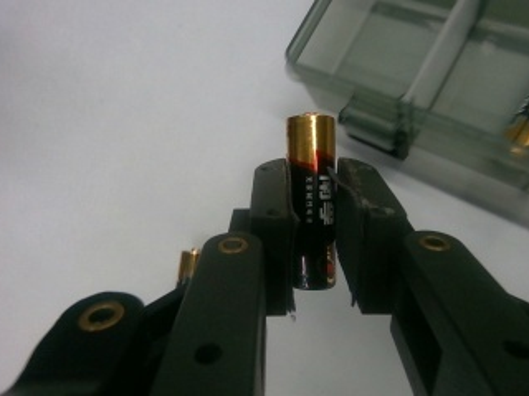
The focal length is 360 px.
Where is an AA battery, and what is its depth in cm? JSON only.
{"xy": [311, 126], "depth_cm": 10.2}
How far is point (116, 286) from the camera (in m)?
0.19
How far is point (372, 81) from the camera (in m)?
0.16
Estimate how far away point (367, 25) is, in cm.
16.9
